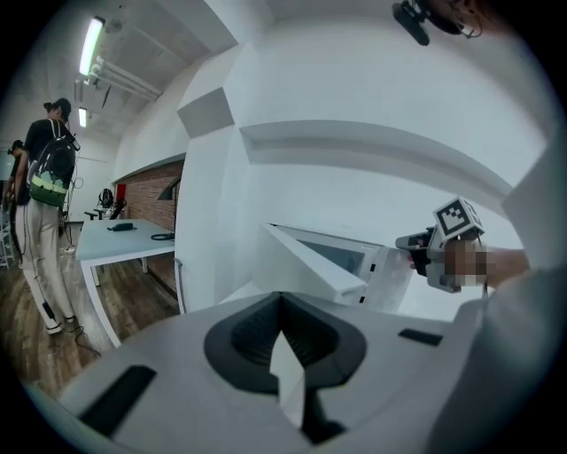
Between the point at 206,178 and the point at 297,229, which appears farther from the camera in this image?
the point at 206,178

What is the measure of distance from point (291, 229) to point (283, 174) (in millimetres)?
419

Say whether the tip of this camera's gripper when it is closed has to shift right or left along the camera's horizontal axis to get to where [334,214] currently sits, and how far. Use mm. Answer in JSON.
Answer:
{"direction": "right", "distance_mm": 245}

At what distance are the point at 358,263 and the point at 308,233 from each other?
173 millimetres

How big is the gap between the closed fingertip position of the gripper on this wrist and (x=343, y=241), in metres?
0.291

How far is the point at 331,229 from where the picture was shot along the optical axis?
24.84 inches

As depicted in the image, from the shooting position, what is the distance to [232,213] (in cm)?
70.4

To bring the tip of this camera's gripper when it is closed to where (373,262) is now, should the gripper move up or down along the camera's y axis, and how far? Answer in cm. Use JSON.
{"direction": "down", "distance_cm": 4.7}

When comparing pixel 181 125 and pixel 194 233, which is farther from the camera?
pixel 181 125

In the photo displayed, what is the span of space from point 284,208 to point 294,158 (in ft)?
0.926

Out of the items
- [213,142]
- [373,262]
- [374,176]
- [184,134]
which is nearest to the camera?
[373,262]

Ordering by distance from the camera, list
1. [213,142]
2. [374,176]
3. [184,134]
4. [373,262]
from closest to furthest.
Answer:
[373,262] → [374,176] → [213,142] → [184,134]

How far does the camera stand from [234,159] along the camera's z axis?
0.633 metres

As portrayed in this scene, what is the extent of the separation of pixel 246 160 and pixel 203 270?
26.85 inches

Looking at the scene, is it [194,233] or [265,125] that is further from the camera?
[194,233]

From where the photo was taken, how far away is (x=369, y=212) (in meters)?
0.570

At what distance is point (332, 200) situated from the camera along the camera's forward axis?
2.048 ft

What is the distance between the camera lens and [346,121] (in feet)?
1.441

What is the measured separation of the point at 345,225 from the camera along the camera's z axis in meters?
0.610

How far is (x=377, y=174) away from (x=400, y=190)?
136mm

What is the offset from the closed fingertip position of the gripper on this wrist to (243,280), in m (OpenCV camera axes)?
(-0.261, 0.295, 0.696)

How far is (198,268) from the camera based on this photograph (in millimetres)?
676

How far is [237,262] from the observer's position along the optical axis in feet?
2.667

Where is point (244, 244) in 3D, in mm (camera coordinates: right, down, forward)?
(-234, 108, 791)

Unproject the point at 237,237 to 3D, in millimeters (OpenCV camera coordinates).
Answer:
(-270, 64, 784)

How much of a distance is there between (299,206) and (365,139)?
473 millimetres

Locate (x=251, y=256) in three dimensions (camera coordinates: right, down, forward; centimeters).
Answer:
(-18.8, 18.1, 77.9)
